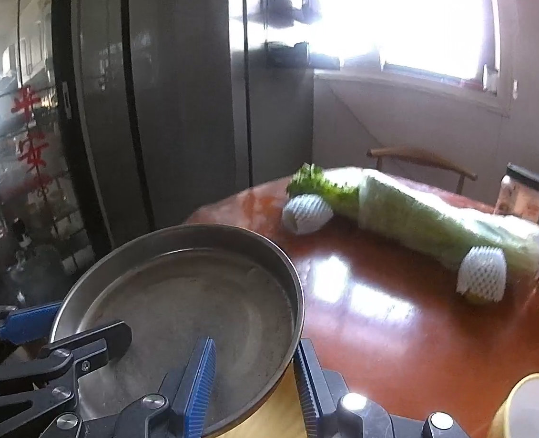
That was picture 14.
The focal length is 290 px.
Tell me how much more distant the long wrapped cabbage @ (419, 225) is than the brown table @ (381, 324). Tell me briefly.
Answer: Just about 8.1 cm.
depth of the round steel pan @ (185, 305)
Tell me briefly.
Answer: Roughly 15.7 cm.
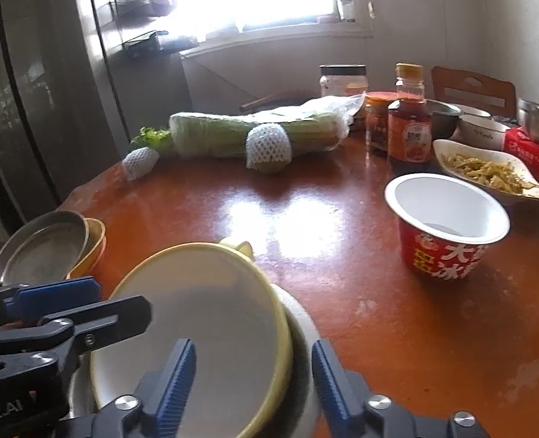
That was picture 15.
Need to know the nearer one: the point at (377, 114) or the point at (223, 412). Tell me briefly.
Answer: Looks like the point at (223, 412).
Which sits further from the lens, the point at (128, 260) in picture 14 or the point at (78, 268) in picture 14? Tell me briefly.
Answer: I'd go with the point at (78, 268) in picture 14.
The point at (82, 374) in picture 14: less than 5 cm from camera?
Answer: no
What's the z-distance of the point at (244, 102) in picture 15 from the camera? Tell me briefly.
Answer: 140.4 cm from the camera.
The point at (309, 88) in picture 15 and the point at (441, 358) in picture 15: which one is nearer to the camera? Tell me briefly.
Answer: It's the point at (441, 358) in picture 15.
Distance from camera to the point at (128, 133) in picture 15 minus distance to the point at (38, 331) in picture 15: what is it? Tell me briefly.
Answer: My estimate is 89.4 cm.
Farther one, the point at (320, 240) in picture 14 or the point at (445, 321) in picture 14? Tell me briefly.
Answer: I think the point at (320, 240) in picture 14.
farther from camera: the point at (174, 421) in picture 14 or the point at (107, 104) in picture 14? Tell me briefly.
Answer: I think the point at (107, 104) in picture 14.
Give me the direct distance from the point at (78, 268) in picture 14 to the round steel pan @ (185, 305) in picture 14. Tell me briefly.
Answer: Just about 167.9 cm.
